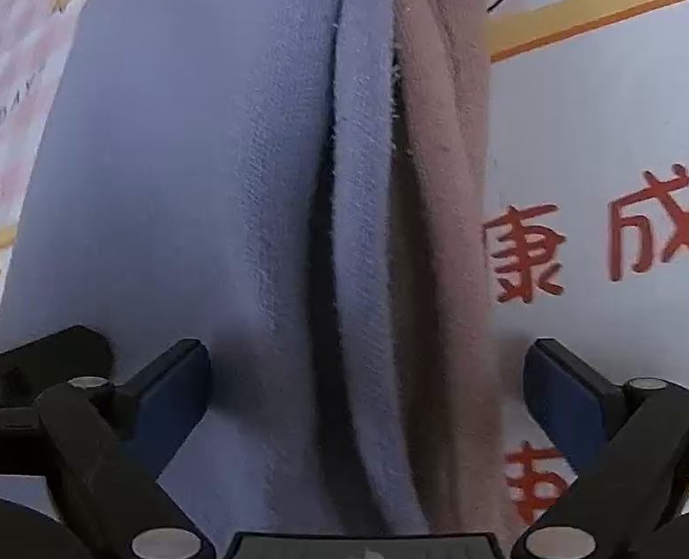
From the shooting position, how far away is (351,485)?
132mm

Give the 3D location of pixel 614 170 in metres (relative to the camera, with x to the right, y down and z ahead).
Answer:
(0.071, -0.027, 0.163)

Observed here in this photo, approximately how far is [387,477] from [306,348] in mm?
30

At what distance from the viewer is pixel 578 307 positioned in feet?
0.529

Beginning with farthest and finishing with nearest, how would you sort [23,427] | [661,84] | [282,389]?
[661,84] → [282,389] → [23,427]

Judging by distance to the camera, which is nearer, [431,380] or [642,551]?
[642,551]

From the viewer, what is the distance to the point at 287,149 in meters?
0.152

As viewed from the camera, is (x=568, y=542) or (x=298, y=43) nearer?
(x=568, y=542)

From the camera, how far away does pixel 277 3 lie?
14.9 centimetres

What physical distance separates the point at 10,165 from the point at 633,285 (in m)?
0.375

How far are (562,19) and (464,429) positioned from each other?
12.4cm

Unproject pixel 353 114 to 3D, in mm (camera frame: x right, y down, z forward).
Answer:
(2, -36, 142)

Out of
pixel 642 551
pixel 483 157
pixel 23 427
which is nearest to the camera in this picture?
pixel 642 551

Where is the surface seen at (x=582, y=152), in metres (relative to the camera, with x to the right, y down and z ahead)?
(0.064, -0.033, 0.169)

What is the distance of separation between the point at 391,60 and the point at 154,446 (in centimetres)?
9.6

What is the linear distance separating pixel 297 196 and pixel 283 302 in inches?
1.09

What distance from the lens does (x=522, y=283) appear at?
0.564ft

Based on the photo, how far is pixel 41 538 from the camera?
58 millimetres

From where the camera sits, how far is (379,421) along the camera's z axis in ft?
0.412

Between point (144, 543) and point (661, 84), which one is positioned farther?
point (661, 84)

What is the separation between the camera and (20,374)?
166mm

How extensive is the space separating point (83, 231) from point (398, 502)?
4.71 inches

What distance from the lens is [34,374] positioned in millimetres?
166
